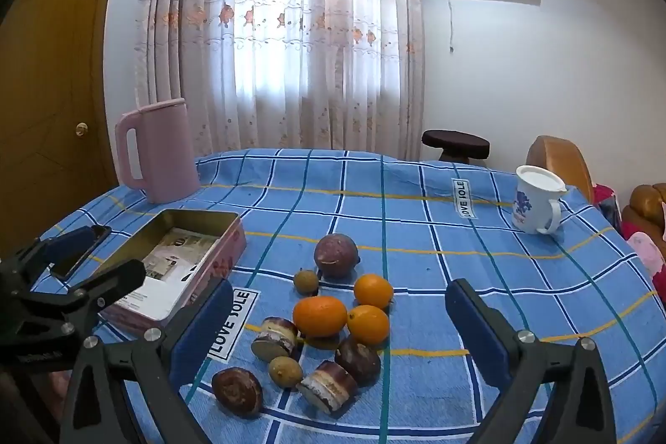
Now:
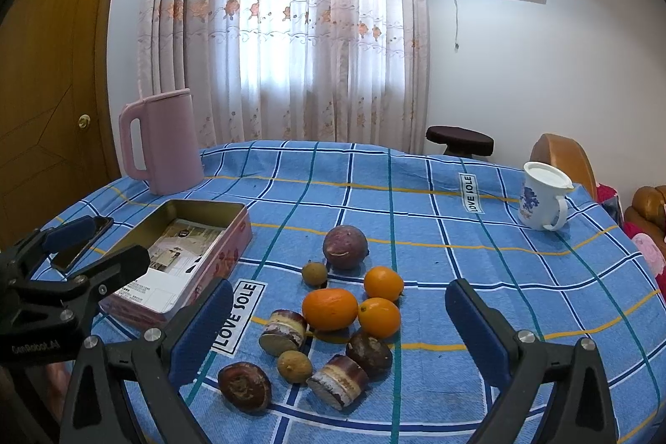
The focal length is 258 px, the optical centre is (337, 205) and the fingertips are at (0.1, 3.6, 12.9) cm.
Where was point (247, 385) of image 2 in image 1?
[239, 390]
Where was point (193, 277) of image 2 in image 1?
[188, 285]
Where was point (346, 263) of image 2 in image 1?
[337, 270]
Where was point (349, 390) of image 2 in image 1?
[337, 395]
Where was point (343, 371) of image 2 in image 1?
[331, 377]
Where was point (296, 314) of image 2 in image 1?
[287, 321]
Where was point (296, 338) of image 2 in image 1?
[287, 345]
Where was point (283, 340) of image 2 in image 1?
[274, 347]
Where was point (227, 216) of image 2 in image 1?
[221, 225]
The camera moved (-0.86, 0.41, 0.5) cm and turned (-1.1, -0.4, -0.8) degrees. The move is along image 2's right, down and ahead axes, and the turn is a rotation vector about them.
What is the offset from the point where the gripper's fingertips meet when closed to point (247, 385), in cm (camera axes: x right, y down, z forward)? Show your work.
Match in image 1: (239, 390)
Lens distortion: too large to triangulate
Depth by eye ~ 13.7 cm
Right of the camera ~ -6.2 cm
Down from the camera ~ 12.3 cm
From the fingertips = (right, down, depth) - fingertips = (-6.2, 12.3, 13.7) - (0.1, 3.6, 12.9) = (-6.3, 8.7, 0.8) cm
Between the fingers? no
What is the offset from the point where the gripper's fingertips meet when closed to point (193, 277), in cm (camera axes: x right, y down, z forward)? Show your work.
Match in image 1: (188, 285)
Lens distortion: too large to triangulate
Depth by eye ~ 20.3 cm
Right of the camera ~ -13.2 cm
Down from the camera ~ 6.6 cm
From the fingertips = (right, down, depth) - fingertips = (-13.2, 6.6, 20.3) - (0.1, 3.6, 12.9) = (-13.3, 3.0, 7.4) cm
Between the fingers? no
